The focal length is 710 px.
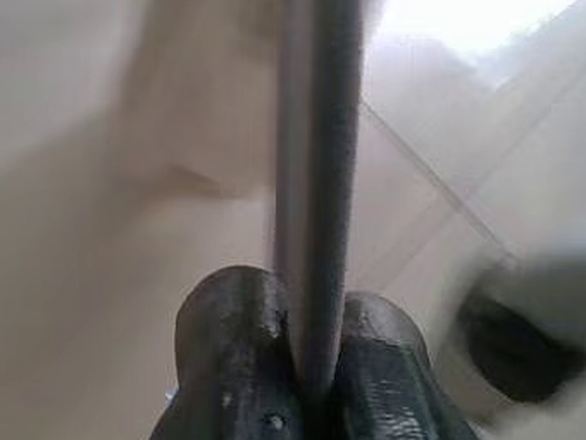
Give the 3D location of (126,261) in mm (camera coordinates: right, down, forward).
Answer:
(-193, 49, 792)

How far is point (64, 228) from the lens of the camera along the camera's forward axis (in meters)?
0.778

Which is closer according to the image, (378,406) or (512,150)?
(378,406)

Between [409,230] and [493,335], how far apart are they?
0.429m

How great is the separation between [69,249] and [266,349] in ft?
2.460

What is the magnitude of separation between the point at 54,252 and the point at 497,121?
57.5cm

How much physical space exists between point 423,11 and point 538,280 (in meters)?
0.610

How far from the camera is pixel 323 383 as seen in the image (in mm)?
70

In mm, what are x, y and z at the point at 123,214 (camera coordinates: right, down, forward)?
(-198, -6, 800)

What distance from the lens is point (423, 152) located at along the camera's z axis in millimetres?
877

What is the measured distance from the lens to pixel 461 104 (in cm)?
90.8

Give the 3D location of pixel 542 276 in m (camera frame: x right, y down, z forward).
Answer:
(0.135, 0.031, 0.388)

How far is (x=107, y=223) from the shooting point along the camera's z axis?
794 mm

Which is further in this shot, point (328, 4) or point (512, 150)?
point (512, 150)

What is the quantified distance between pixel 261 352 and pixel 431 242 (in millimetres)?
803

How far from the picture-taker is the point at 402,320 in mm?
82

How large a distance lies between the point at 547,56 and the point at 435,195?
26.4 cm

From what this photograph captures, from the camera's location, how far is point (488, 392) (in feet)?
1.497

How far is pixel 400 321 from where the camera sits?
0.081 metres

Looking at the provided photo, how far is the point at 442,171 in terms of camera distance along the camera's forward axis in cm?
87.9
